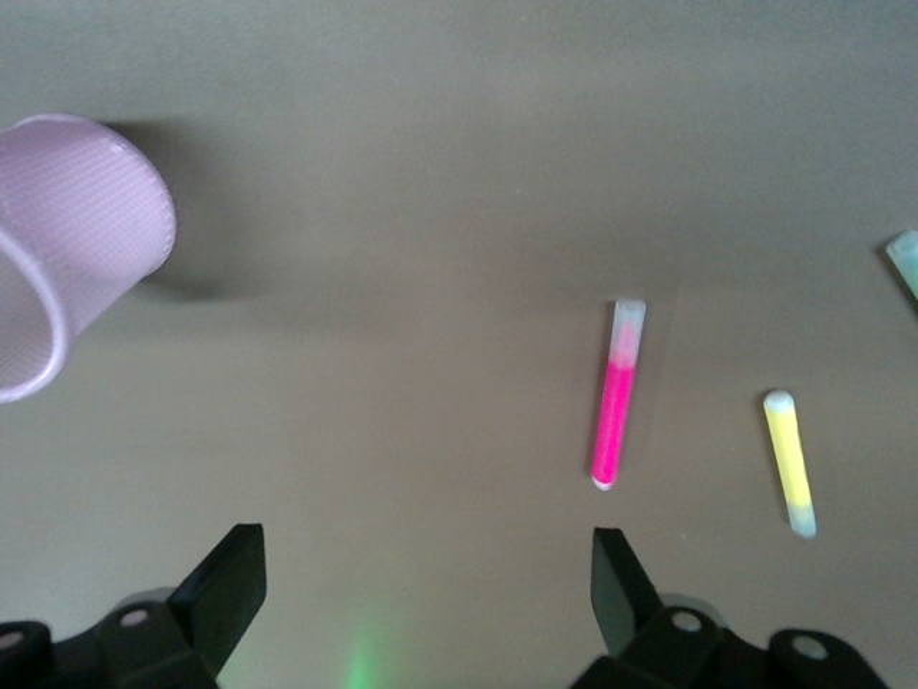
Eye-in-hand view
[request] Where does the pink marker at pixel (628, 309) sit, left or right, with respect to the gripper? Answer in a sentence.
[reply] To line up with the pink marker at pixel (628, 309), the gripper must shift right.
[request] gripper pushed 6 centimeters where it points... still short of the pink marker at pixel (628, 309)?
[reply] yes
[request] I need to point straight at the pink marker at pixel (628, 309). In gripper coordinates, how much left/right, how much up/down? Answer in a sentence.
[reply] The in-plane displacement from the gripper axis to the pink marker at pixel (628, 309) amounts to 9.7 centimeters right and 7.2 centimeters up.
